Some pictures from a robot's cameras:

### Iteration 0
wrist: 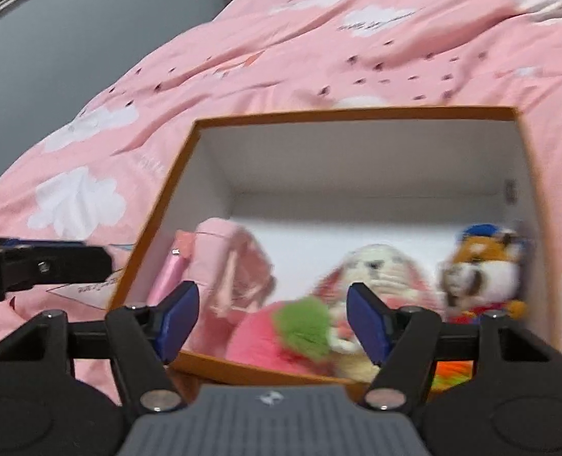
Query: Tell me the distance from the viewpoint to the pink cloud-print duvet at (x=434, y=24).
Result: 0.517 m from the camera.
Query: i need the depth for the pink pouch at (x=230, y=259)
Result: Maybe 0.301 m.
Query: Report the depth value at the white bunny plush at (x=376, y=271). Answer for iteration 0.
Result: The white bunny plush at (x=376, y=271) sits about 0.278 m away.

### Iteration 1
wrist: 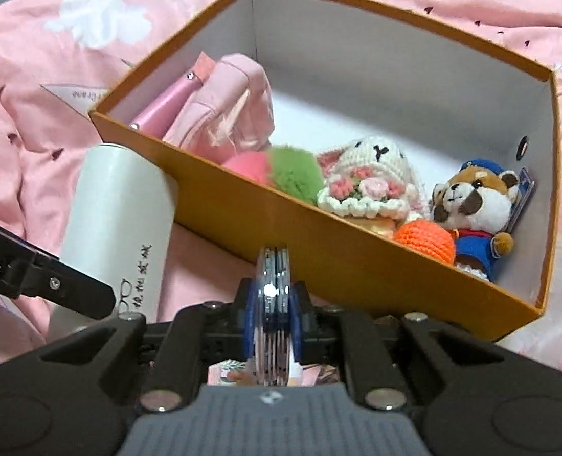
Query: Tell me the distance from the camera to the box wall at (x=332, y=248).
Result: Somewhere near 0.211 m.
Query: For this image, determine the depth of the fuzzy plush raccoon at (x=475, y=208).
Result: Maybe 0.247 m.
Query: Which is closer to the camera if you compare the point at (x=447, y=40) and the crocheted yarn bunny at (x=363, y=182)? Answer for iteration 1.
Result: The crocheted yarn bunny at (x=363, y=182) is closer to the camera.
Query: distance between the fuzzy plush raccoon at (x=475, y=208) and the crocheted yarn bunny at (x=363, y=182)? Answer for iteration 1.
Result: Best guess: 0.088 m.
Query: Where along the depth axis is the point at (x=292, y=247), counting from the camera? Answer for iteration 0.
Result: Around 0.380 m.
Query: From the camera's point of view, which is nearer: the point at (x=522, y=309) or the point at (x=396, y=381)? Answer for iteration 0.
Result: The closer one is the point at (x=396, y=381).
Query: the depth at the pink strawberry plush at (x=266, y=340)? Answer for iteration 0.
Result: Around 0.260 m.
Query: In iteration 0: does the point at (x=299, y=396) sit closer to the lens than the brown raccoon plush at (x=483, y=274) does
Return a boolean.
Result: true
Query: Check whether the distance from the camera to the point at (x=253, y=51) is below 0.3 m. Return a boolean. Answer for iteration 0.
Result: false
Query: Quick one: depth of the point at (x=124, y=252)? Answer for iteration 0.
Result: The depth is 0.353 m.
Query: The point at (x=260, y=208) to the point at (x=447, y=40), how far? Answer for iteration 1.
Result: 0.221 m
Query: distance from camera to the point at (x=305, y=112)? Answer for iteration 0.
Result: 0.323 m.
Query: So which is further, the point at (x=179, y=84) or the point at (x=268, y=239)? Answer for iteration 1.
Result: It's the point at (x=179, y=84).
